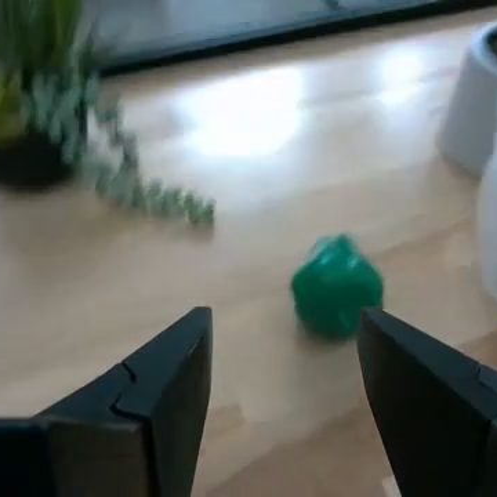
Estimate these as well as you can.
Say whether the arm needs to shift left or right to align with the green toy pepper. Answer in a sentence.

The answer is right.

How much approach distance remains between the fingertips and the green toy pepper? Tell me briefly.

10.3cm or so.

